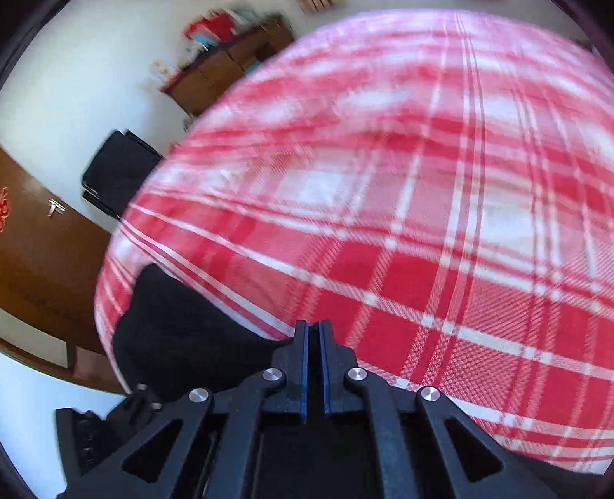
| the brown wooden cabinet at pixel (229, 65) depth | 51.7 in |
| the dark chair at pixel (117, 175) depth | 51.2 in |
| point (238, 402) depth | 2.4 in |
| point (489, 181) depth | 5.8 in |
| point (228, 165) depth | 12.7 in |
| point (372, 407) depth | 2.3 in |
